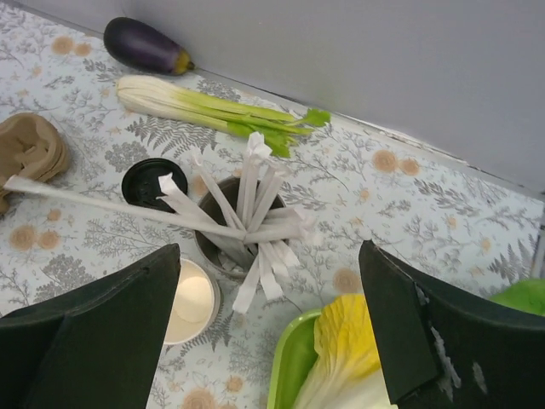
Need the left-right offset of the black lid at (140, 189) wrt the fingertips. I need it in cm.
Left by 19.5 cm
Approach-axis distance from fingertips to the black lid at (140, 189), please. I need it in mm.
257 mm
